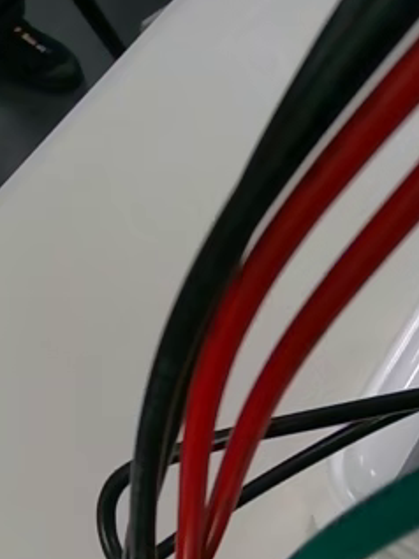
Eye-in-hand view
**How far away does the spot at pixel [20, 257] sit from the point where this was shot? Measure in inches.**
15.9

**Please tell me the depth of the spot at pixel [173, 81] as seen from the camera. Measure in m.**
0.468

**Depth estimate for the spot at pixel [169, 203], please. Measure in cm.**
41.9

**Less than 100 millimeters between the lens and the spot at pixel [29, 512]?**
No

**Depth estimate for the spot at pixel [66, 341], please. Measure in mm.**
375

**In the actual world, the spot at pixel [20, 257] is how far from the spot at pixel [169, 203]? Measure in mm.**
93

